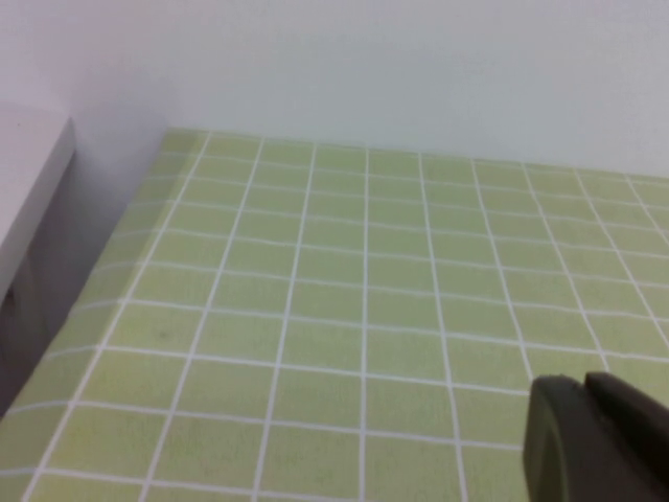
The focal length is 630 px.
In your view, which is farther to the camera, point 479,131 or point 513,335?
point 479,131

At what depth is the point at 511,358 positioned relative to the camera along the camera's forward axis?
361 millimetres

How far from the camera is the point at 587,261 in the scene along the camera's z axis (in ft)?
1.453

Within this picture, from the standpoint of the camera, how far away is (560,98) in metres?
0.521

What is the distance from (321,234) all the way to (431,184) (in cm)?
11.9

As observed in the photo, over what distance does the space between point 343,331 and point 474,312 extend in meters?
0.085

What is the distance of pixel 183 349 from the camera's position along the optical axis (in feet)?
1.116

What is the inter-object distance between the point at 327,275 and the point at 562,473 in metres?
0.326

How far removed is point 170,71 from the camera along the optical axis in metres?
0.504

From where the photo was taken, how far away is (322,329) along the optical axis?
14.30 inches

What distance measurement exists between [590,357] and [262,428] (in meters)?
0.193

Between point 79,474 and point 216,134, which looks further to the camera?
point 216,134

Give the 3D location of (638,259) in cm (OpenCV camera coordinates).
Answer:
(21.7, -0.4, 45.1)

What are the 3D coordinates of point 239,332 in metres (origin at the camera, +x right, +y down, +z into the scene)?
(-0.051, 0.037, 0.355)

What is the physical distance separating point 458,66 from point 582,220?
6.06 inches

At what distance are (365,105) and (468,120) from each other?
0.289 ft

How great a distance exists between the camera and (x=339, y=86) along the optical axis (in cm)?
51.2

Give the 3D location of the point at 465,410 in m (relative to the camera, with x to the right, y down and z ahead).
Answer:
(0.069, 0.075, 0.328)

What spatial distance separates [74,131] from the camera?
1.755 feet

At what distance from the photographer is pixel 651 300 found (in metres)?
0.416
